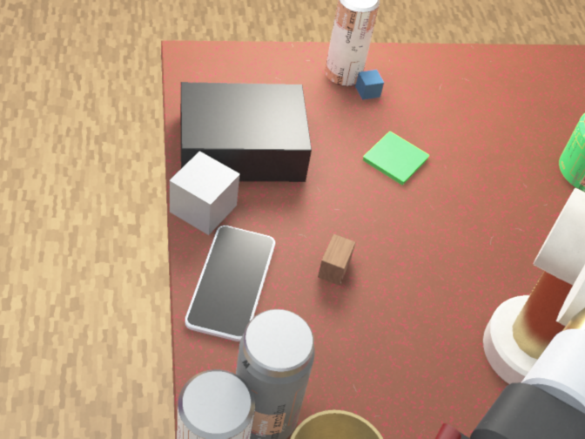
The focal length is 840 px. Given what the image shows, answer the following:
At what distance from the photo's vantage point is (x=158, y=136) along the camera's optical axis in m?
2.114

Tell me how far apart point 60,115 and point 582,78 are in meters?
1.345

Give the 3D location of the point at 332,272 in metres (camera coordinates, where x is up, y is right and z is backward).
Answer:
(-0.059, 0.045, -0.942)

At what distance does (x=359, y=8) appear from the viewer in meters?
1.064

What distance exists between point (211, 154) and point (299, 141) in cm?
10.7

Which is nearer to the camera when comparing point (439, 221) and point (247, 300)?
point (247, 300)

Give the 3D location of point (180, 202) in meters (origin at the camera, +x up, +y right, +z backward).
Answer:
(0.020, -0.129, -0.969)

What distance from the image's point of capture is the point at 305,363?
2.373ft

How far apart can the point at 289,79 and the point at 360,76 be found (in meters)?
0.099

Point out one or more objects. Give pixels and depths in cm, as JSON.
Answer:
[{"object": "block", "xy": [369, 84], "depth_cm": 113.5}, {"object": "box", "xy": [247, 129], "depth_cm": 101.2}, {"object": "phone", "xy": [230, 283], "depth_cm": 93.2}]

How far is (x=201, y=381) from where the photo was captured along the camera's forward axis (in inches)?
28.67

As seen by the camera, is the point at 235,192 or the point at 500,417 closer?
the point at 500,417

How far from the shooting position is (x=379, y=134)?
111.6 cm

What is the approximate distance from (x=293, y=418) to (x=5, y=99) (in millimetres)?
1597

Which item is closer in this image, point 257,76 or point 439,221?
point 439,221

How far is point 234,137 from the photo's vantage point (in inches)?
39.44

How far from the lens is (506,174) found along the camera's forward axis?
109.6 centimetres

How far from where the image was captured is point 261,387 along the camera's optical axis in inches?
28.82
